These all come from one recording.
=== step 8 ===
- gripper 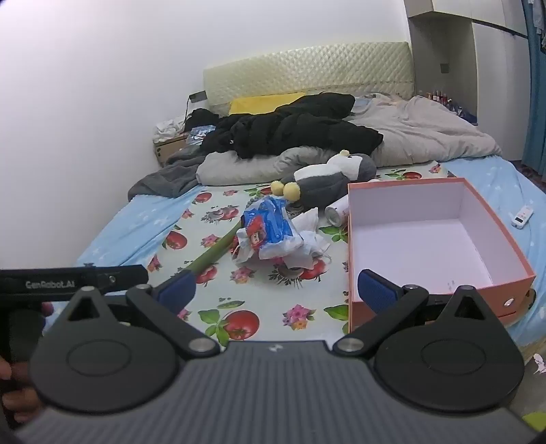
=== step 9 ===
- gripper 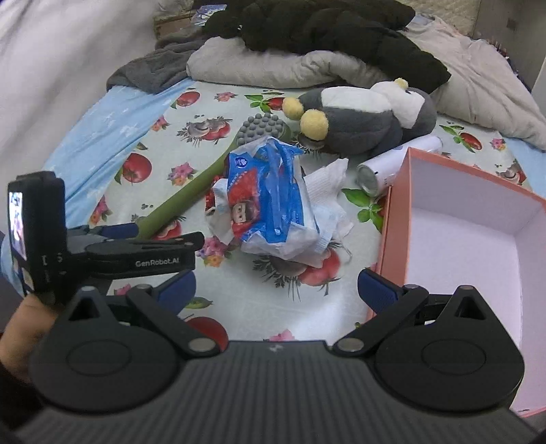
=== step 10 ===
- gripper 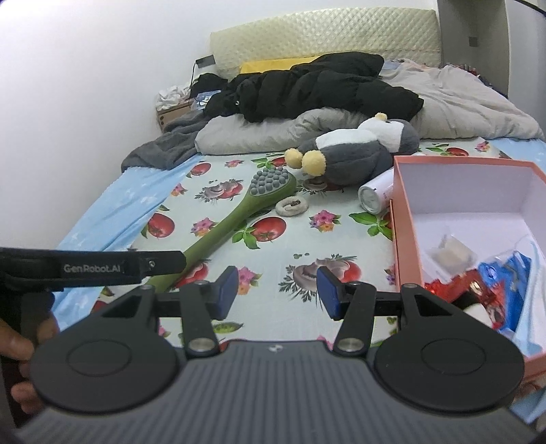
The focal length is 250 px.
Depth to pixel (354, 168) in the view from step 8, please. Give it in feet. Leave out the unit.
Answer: 2.3
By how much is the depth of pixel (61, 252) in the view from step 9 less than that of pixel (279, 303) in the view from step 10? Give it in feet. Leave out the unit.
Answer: 0.7
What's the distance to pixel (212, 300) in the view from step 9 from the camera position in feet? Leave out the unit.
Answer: 1.1
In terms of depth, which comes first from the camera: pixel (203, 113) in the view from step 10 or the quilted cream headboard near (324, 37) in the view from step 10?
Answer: pixel (203, 113) in the view from step 10
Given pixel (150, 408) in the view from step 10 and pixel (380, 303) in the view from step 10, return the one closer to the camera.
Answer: pixel (150, 408) in the view from step 10
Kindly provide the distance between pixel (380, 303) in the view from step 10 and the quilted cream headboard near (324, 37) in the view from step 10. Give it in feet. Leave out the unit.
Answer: 6.7
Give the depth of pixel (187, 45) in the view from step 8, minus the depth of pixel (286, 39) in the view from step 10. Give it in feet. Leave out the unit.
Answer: 0.9
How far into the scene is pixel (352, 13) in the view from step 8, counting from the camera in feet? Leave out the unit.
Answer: 5.3
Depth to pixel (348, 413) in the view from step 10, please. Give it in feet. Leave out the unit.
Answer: 0.1
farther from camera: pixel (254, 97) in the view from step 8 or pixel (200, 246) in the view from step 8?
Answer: pixel (254, 97) in the view from step 8
